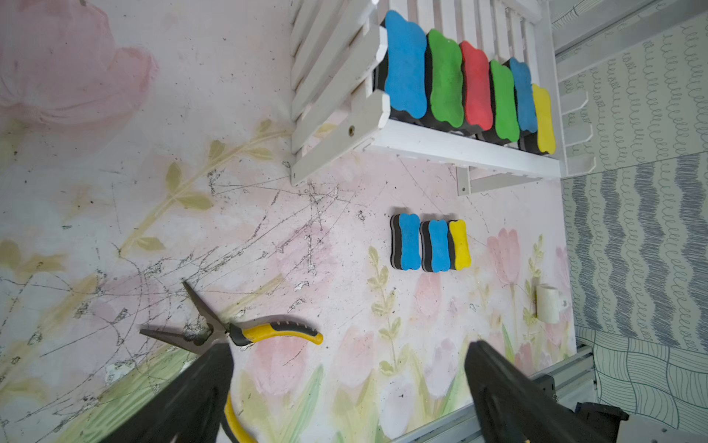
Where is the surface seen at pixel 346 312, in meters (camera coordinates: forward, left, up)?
(0.302, 0.003, -0.110)

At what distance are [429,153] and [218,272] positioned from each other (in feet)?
0.715

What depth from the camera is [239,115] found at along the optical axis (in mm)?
264

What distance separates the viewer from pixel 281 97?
28.8 centimetres

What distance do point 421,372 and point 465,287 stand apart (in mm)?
145

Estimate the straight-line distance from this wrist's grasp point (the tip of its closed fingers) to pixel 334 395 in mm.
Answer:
238

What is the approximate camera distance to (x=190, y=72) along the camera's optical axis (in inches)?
9.67

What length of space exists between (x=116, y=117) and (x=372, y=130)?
22.9 cm

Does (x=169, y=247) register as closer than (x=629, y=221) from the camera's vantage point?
Yes

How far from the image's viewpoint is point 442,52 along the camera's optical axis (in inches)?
7.69

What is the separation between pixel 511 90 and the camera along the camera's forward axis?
0.240 meters

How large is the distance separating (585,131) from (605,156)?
47.4 cm

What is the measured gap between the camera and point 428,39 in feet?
0.626

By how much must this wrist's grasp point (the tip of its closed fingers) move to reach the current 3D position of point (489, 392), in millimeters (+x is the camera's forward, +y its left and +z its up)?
(-14, -46, -4)

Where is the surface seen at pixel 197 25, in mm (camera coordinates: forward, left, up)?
(252, 154, 181)

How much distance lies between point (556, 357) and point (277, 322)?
23.56 inches

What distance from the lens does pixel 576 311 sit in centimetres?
63.2

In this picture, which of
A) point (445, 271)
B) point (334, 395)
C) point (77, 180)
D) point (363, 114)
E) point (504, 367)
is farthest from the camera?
point (445, 271)

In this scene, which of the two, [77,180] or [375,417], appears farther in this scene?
[375,417]

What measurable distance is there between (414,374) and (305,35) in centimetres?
41.7

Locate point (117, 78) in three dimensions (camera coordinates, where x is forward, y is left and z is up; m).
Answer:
(0.218, 0.203, 0.113)

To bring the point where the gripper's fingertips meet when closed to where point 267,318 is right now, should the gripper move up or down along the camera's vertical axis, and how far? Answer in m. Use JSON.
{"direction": "down", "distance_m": 0.049}

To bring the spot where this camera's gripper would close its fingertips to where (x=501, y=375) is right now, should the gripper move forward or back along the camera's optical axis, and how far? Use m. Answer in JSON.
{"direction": "back", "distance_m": 0.020}

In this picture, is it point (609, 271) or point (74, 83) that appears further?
point (609, 271)

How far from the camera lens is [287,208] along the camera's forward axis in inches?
10.99

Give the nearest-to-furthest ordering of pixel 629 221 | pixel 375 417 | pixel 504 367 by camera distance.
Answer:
1. pixel 504 367
2. pixel 375 417
3. pixel 629 221

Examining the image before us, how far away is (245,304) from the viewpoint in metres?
0.250
